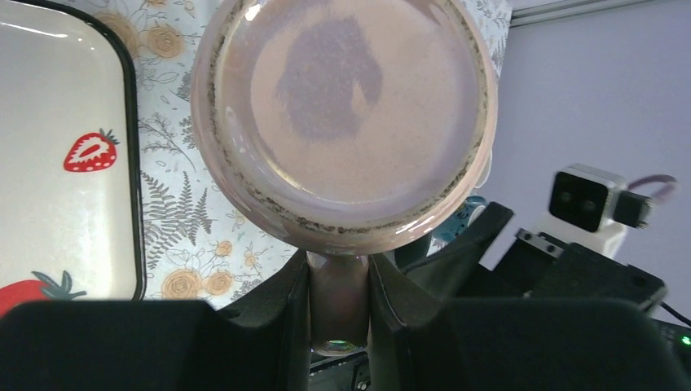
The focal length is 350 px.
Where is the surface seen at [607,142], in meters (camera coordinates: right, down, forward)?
(0.521, -0.114, 0.694)

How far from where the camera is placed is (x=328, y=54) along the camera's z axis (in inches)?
3.38

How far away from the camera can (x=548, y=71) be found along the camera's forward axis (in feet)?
2.550

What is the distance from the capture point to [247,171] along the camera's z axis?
84 mm

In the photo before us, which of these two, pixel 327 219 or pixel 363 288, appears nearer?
pixel 327 219

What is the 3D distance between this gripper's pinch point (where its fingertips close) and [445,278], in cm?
14.0

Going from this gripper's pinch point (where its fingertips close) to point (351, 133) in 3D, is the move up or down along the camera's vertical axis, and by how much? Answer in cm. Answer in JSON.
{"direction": "up", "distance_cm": 3.5}

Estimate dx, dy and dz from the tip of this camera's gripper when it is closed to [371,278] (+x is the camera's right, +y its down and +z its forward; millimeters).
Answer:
(10, 5, -42)

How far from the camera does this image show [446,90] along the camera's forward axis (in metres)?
0.087

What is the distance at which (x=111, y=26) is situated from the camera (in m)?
0.286

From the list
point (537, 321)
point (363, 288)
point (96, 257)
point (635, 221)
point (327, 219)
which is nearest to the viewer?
point (537, 321)

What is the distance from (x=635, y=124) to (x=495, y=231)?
1.994 ft

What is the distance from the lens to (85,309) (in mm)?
33

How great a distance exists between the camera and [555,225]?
282mm

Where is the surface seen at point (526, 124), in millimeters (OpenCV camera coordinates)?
(414, -173, 803)

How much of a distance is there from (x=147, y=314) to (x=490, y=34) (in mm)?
846

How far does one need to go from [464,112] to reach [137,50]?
1.048 ft

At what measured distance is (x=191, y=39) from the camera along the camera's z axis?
1.082ft

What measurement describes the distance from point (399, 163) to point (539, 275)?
0.238 metres

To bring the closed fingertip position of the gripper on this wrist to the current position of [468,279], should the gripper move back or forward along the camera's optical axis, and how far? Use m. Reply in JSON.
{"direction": "forward", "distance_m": 0.130}

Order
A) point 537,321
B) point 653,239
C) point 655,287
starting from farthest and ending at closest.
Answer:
point 653,239, point 655,287, point 537,321

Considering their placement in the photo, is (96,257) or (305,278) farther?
(96,257)

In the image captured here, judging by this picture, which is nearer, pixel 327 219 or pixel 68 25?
pixel 327 219

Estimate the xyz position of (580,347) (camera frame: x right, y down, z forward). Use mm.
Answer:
(21, 13, 31)

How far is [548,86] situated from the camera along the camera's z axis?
0.775 meters

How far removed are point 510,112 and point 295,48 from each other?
0.862m

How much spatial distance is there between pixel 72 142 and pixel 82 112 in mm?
26
